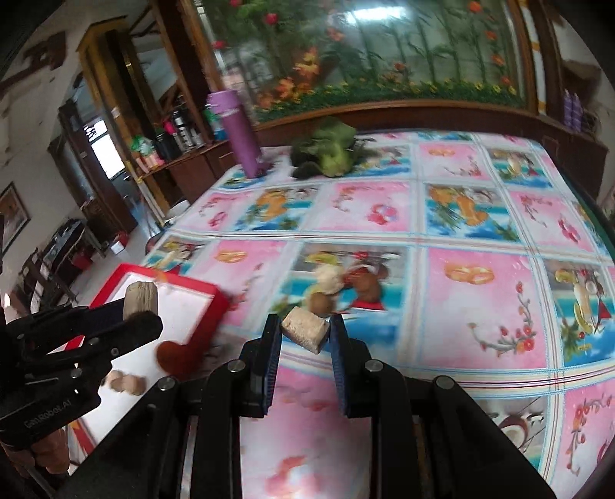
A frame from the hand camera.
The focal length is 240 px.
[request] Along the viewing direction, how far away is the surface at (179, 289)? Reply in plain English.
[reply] The surface at (179, 289) lies at roughly 28.3 centimetres from the camera.
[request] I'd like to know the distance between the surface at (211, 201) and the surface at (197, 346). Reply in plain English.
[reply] In the real scene, the surface at (211, 201) and the surface at (197, 346) are separated by 36.0 centimetres, point to point.
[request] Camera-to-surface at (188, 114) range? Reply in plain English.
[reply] From the viewpoint of this photo, the surface at (188, 114) is 141.8 centimetres away.
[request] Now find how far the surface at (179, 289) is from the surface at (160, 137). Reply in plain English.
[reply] A string stretched from the surface at (160, 137) to the surface at (179, 289) would measure 162.9 centimetres.
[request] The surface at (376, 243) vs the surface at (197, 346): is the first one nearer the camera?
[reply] No
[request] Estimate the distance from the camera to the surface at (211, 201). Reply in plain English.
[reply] The camera is separated from the surface at (211, 201) by 47.7 centimetres.
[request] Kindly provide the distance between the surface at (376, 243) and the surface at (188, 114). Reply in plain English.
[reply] The Euclidean distance from the surface at (376, 243) to the surface at (188, 114) measures 188.5 centimetres.
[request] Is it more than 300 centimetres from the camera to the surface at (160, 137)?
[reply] No
